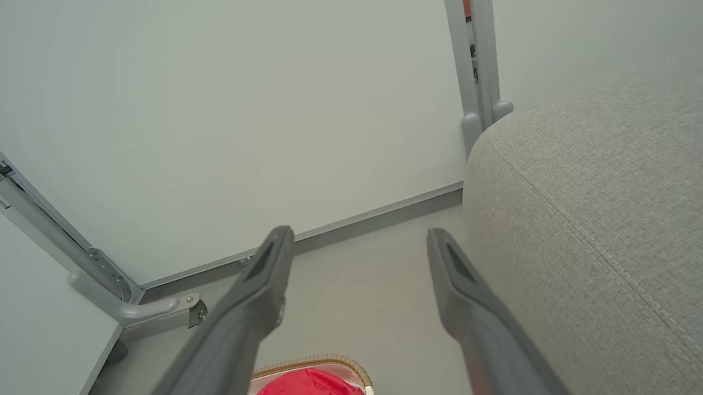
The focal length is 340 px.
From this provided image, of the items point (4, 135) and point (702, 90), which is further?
point (4, 135)

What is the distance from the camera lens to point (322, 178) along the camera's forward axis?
823 mm

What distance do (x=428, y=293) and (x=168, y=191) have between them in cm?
66.3

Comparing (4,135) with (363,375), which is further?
(4,135)

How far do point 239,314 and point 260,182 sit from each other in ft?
2.54

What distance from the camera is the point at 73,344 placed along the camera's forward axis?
2.328 feet

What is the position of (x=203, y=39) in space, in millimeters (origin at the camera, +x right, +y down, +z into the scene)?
(-280, -298, 662)

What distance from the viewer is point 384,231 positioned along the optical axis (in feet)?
3.03

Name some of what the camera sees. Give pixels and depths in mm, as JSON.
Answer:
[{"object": "seat", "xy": [627, 223], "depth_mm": 251}]

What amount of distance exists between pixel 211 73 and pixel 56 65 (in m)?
0.30

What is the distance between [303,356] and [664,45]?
987mm

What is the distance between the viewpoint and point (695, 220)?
0.726 feet

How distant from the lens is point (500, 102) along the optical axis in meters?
0.75

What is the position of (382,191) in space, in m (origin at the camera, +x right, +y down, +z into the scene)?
(0.077, -0.015, 0.847)

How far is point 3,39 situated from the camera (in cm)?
62.2

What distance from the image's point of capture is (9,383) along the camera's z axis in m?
0.56

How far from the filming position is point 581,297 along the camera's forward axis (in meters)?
0.26

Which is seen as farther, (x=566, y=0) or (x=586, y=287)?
(x=566, y=0)
